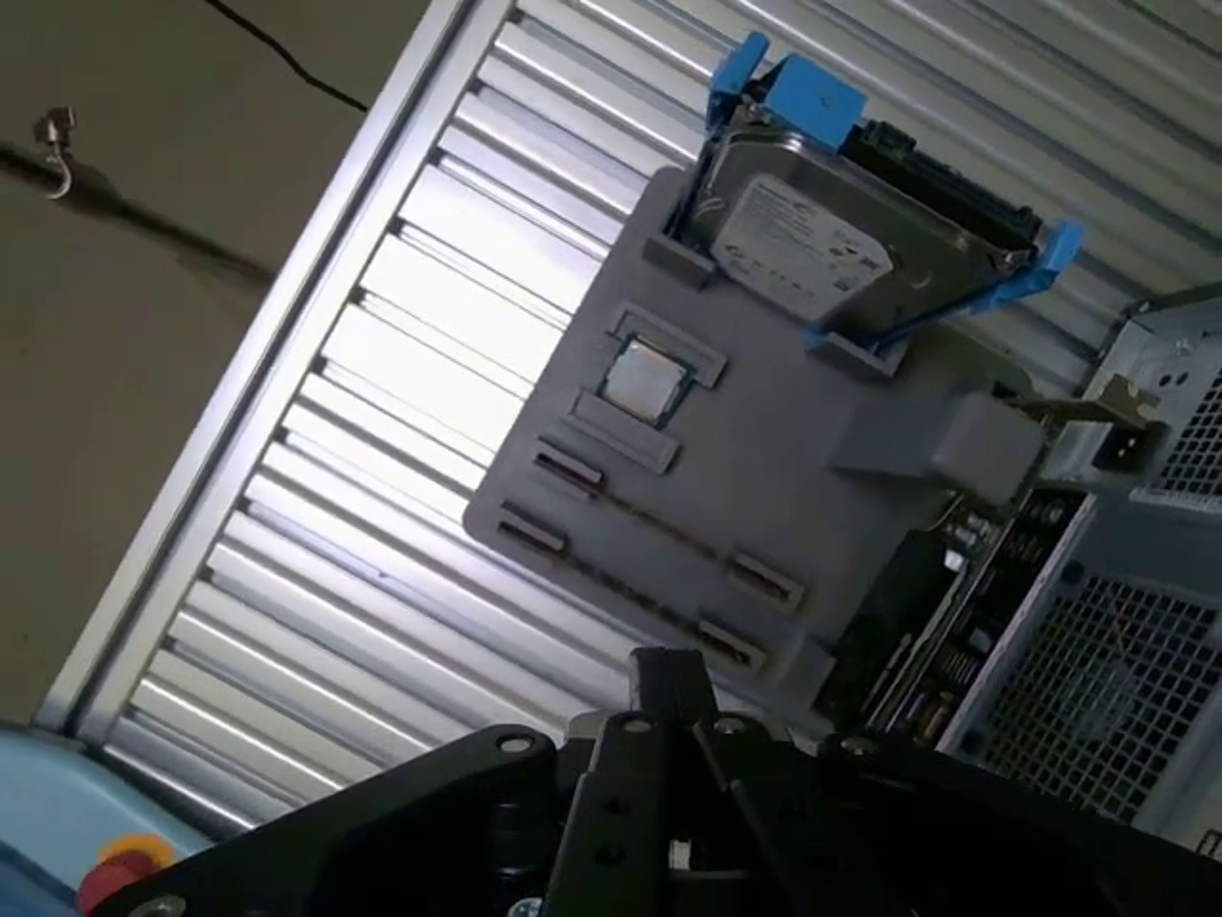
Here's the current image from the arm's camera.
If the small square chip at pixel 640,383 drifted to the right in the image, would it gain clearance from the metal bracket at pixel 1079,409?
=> no
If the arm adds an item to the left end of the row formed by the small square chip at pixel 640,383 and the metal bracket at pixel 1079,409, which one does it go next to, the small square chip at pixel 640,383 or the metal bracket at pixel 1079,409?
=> the small square chip
